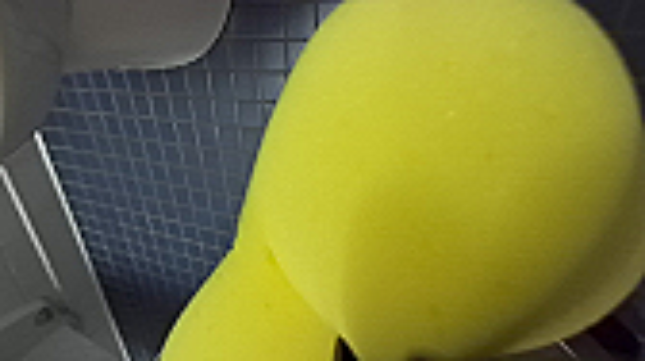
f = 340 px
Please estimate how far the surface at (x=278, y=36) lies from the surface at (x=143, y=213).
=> Best guess: 22.9in.
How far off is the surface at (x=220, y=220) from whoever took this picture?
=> 30.1in from the camera.
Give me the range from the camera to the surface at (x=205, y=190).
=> I'd say 29.1in.
